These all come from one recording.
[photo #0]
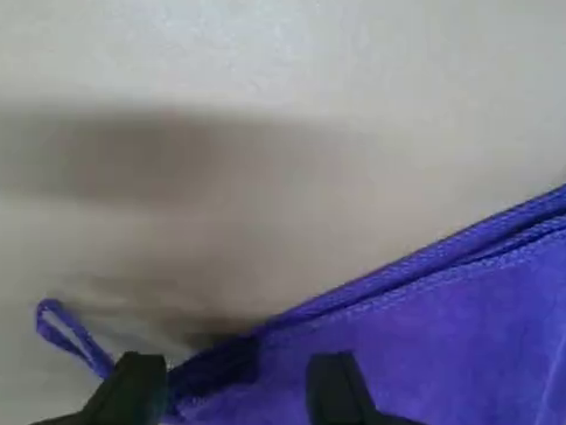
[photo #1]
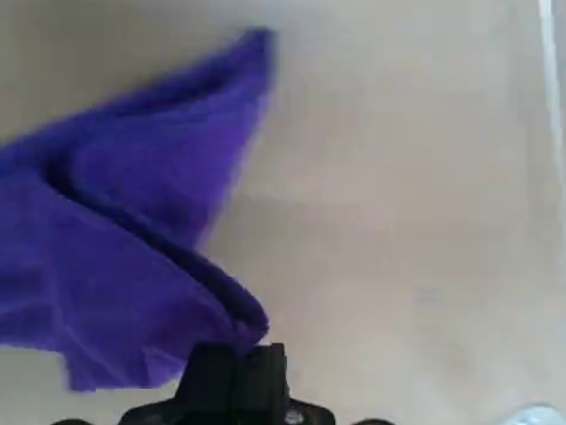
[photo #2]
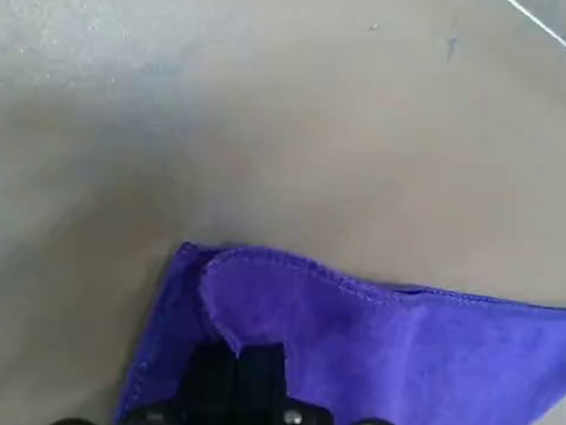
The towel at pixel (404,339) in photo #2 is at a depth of 204mm.
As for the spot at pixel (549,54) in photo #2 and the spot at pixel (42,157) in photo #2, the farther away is the spot at pixel (549,54) in photo #2.
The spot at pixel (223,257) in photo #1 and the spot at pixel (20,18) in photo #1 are 151mm apart.
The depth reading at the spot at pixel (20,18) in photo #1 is 178mm.
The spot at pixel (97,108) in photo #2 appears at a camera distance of 143mm.
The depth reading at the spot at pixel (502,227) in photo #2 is 223mm.
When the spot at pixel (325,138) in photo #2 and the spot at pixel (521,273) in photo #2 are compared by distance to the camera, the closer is the spot at pixel (325,138) in photo #2.
